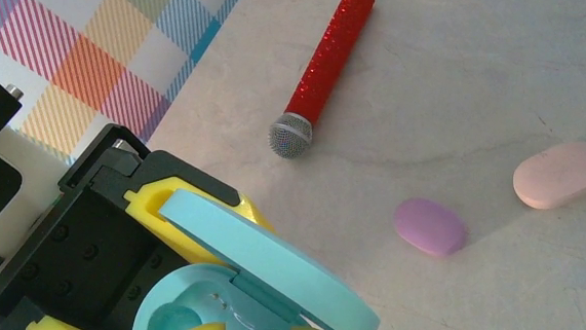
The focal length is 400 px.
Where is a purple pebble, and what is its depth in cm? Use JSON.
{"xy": [425, 223], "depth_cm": 34.3}
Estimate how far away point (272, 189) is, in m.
0.489
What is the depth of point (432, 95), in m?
0.414
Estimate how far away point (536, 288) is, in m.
0.303
